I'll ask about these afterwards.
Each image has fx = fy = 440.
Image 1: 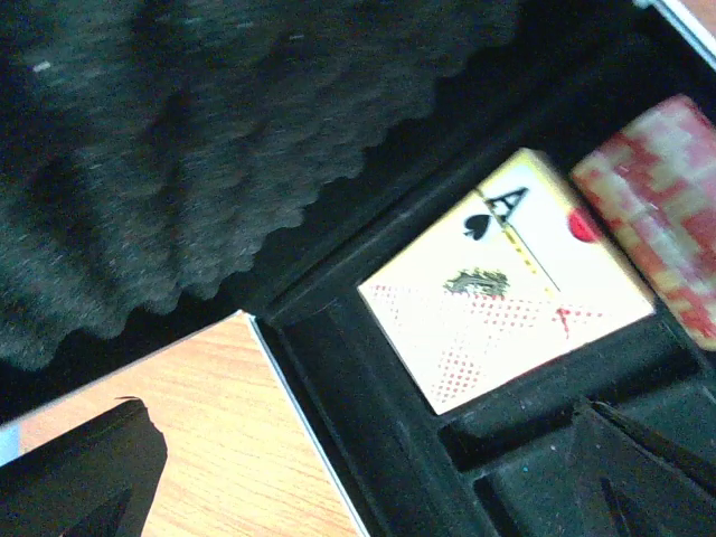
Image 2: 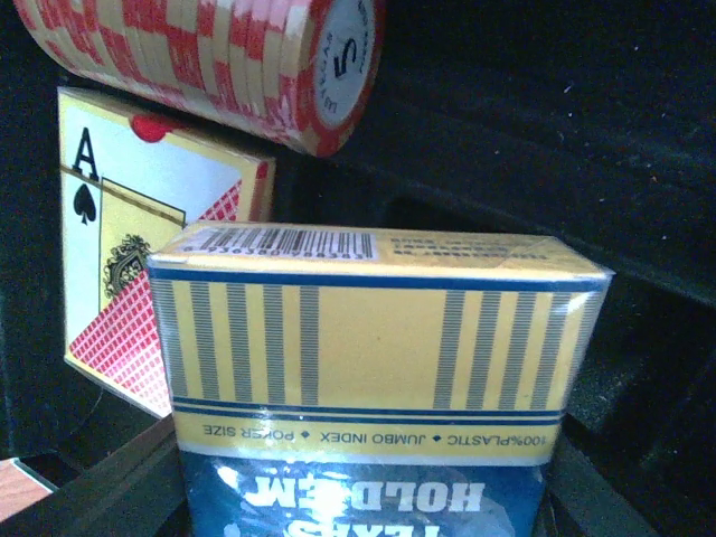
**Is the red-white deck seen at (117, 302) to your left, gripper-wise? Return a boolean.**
True

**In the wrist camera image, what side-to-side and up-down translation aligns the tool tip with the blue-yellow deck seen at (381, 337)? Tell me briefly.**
Shift it 0.3 centimeters to the right and 3.4 centimeters up.

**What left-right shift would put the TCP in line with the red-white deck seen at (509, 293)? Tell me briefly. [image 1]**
Looks like 5.4 centimeters to the right.

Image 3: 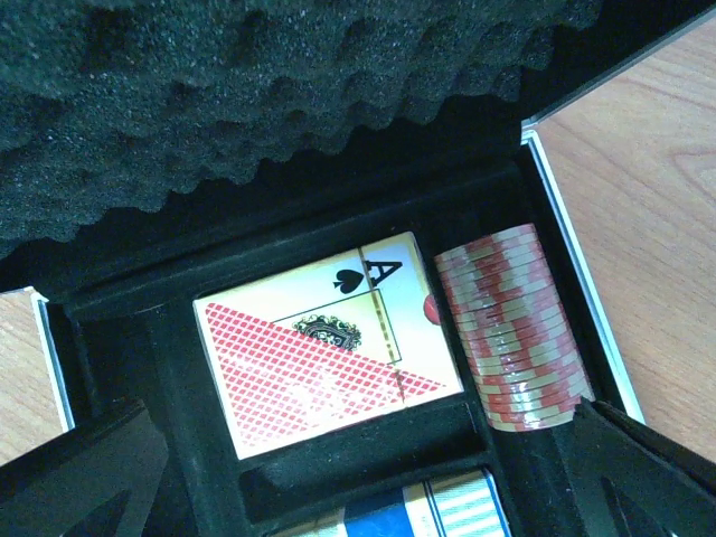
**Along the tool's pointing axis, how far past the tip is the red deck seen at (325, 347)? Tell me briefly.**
About 6.7 centimeters along the axis.

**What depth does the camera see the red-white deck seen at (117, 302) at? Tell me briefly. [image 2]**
Close to 12.8 centimeters.

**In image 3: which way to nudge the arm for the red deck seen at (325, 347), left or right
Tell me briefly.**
Left for the red deck seen at (325, 347).

